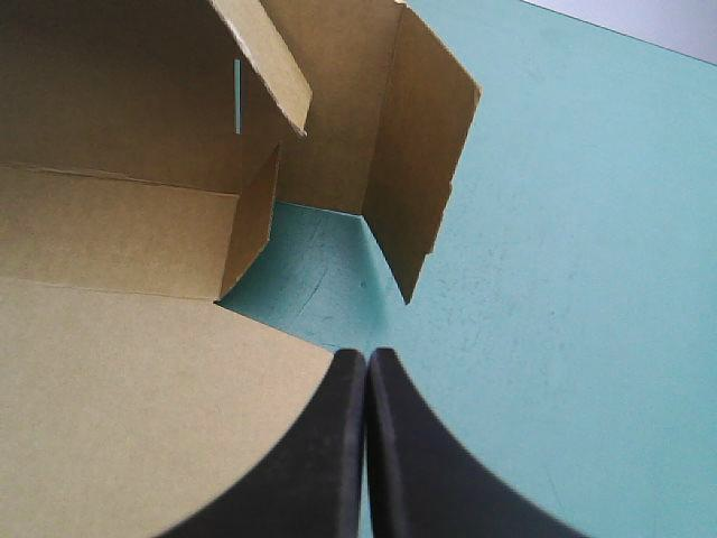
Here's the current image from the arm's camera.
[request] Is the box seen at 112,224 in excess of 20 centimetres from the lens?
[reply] yes
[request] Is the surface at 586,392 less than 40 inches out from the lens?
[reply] yes
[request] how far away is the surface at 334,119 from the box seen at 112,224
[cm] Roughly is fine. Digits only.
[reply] 18
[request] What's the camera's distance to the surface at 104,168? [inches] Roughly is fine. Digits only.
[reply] 17
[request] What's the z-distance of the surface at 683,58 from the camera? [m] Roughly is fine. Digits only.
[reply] 0.62
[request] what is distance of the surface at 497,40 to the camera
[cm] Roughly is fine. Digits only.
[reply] 59
